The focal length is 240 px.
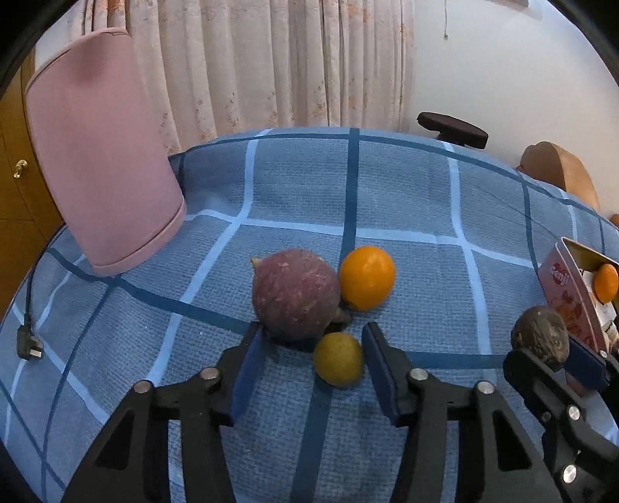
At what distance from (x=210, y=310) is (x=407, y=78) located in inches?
92.97

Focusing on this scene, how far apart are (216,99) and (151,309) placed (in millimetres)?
908

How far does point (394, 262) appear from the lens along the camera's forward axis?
0.570ft

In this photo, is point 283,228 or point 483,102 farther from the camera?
point 483,102

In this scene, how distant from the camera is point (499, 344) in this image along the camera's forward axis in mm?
119

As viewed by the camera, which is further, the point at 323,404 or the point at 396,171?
the point at 396,171

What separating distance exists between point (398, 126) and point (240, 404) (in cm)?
235.4

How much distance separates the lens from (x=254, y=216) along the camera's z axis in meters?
0.220

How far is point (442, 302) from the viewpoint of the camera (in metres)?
0.146

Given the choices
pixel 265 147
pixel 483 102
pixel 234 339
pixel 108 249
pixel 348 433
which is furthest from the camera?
pixel 483 102

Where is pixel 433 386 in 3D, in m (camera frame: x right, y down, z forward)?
(0.041, 0.041, 0.066)

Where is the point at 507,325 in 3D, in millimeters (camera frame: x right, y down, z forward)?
(144, 43, 127)

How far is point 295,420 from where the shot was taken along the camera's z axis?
102mm

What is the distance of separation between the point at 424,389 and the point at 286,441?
0.073 m

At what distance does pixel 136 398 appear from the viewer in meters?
0.054

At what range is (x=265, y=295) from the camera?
0.107m

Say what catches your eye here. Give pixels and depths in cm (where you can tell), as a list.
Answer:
- black plug (28, 344)
- large purple fruit (295, 293): 10.5 cm
- pink lamp shade (101, 154)
- orange (368, 283): 13.4 cm
- small yellow-green fruit (338, 358): 10.4 cm

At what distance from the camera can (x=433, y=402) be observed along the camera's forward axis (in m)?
0.059
